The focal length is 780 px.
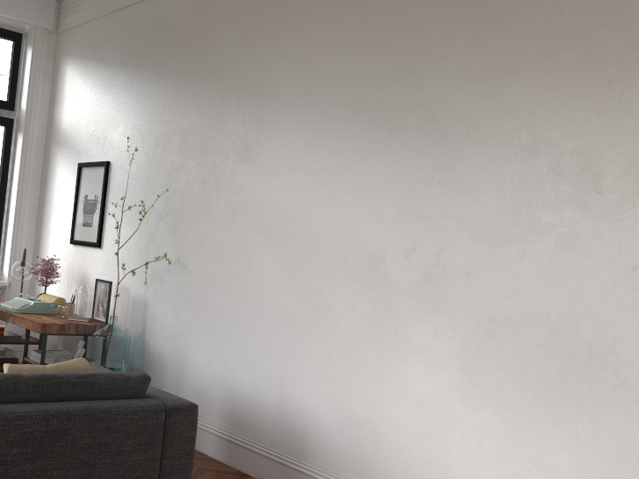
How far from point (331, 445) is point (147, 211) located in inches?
112

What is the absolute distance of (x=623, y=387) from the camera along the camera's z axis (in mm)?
3406

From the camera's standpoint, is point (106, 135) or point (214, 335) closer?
point (214, 335)

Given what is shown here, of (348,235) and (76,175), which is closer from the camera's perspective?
(348,235)

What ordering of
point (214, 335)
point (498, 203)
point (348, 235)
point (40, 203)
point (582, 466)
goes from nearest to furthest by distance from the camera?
point (582, 466) < point (498, 203) < point (348, 235) < point (214, 335) < point (40, 203)

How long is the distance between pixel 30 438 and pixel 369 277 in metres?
2.06

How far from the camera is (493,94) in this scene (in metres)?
4.06

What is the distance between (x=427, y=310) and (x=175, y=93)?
3243mm

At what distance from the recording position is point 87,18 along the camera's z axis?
7.81 metres

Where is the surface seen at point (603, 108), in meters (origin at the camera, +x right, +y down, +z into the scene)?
(1.28, -0.59, 3.61)

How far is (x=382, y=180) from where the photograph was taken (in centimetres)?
458

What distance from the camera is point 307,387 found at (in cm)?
488

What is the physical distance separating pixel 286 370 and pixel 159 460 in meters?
1.24

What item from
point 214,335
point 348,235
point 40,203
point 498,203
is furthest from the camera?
point 40,203

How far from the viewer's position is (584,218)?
142 inches

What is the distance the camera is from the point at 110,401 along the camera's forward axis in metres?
3.92

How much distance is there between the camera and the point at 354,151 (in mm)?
4774

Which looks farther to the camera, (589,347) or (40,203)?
(40,203)

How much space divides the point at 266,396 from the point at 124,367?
160cm

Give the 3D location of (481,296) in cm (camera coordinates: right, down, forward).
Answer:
(82, 29, 399)

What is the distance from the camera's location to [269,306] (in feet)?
17.2

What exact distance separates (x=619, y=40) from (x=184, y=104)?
365 centimetres

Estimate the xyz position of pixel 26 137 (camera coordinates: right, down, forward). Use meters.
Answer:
(-3.15, -1.10, 8.22)
